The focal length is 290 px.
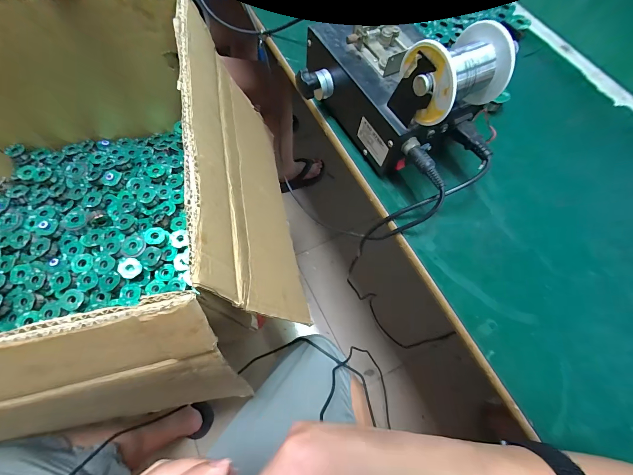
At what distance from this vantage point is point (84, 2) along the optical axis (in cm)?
40.3

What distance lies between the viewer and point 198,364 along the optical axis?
0.293 m

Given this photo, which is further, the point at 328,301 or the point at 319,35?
the point at 328,301

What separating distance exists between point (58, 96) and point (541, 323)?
2.626 feet

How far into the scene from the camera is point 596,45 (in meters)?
0.847

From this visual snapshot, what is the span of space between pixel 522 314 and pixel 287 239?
35.4 centimetres

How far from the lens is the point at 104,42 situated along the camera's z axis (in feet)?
1.535

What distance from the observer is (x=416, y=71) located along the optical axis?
0.239 meters

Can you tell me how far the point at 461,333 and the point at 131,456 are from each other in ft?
2.269

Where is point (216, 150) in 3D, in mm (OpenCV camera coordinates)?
(-120, -103, 346)

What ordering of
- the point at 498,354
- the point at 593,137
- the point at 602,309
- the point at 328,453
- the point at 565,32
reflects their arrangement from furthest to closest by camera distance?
the point at 565,32 → the point at 593,137 → the point at 602,309 → the point at 498,354 → the point at 328,453

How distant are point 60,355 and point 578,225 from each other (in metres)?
0.538

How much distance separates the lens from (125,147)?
60.1 cm

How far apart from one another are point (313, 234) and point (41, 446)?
0.882 meters

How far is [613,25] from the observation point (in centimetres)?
79.6

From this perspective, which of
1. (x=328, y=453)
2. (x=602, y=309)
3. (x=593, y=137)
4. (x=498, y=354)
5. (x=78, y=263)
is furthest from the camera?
(x=78, y=263)

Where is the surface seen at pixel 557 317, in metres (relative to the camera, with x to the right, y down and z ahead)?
(0.239, 0.080, 0.287)

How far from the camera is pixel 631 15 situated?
0.745m

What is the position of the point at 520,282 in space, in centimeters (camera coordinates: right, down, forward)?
(21.0, 4.7, 29.9)

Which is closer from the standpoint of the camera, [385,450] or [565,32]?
[385,450]

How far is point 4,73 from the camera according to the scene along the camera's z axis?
463 mm

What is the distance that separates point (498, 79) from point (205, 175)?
0.278 m

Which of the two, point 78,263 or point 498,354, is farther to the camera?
point 78,263
